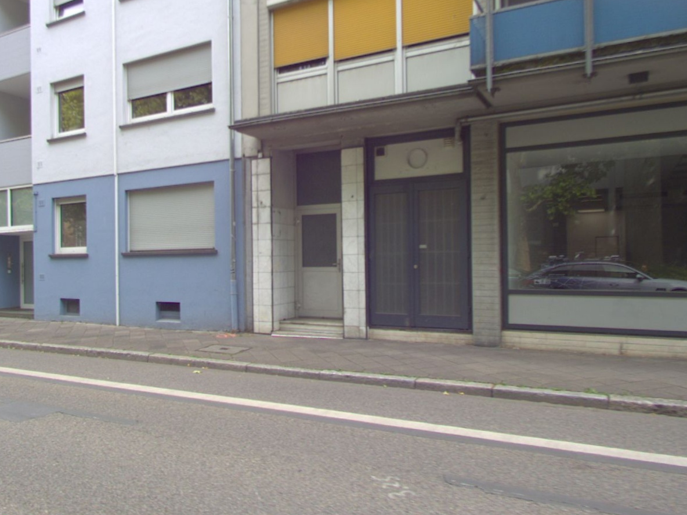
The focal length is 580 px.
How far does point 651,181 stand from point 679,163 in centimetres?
304

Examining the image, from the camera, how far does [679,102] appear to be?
27.7ft

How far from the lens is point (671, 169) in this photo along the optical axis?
1468 centimetres

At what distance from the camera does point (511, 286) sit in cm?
923

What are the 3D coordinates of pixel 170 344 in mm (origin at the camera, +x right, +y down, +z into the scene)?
(-3091, 1517, 10073)

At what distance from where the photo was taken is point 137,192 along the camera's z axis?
40.2ft

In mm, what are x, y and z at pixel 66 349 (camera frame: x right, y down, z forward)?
(-4982, 1616, 9865)

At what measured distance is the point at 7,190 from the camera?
14089mm

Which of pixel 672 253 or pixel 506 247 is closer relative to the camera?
pixel 506 247

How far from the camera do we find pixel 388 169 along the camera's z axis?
9981mm

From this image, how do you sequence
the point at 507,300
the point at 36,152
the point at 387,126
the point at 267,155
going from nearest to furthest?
the point at 507,300 → the point at 387,126 → the point at 267,155 → the point at 36,152

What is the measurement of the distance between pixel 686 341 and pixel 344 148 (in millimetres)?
6094

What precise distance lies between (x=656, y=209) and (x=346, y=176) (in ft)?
48.9

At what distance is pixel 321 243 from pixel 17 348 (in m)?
6.18

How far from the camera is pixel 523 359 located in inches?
334

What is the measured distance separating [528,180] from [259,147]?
5294 mm

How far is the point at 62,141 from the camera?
42.7 feet

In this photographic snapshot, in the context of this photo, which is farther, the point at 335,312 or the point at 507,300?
the point at 335,312

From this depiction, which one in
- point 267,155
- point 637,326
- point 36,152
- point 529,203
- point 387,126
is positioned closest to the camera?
point 637,326

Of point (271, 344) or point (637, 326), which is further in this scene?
point (271, 344)

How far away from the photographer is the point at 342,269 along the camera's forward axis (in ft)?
36.6

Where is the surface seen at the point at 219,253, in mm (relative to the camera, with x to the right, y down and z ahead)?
(-2461, -85, 11224)

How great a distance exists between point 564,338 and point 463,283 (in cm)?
159
